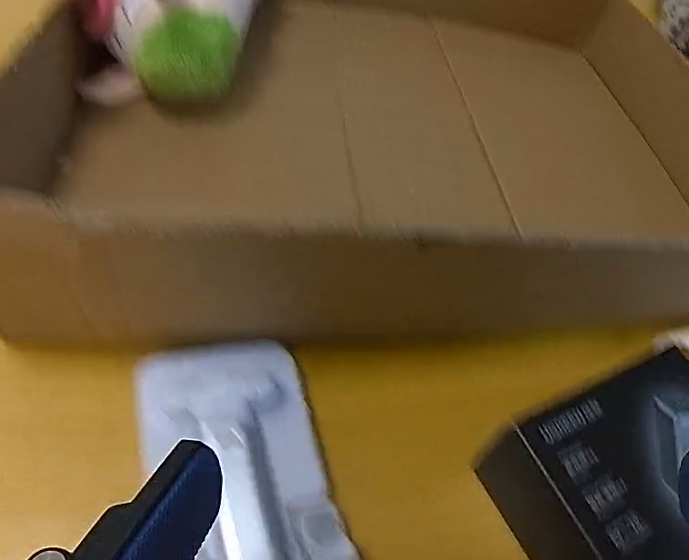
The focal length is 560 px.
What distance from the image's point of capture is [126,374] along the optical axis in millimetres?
214

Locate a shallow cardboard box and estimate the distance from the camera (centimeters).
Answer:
[369,285], 19.3 centimeters

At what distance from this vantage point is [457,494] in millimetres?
202

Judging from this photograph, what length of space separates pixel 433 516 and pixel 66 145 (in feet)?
0.88

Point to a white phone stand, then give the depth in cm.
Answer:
[251,494], 17.1 cm

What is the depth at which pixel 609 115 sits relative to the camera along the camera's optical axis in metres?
0.41

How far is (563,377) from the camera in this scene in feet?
0.80

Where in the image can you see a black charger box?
(605, 494)

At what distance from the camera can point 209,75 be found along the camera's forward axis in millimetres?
290

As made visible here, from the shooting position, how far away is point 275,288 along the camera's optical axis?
18.9cm

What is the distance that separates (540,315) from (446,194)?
10.1 centimetres

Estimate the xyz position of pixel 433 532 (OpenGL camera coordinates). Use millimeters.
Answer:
(30, -94, -191)

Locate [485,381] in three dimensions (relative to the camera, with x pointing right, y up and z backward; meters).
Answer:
(0.061, -0.045, -0.236)

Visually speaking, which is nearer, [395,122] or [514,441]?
[514,441]

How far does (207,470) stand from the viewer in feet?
0.35

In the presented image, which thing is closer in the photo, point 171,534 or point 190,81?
point 171,534

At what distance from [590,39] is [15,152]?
0.49 m

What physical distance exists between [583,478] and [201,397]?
134 mm

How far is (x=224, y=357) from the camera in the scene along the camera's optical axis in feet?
0.68
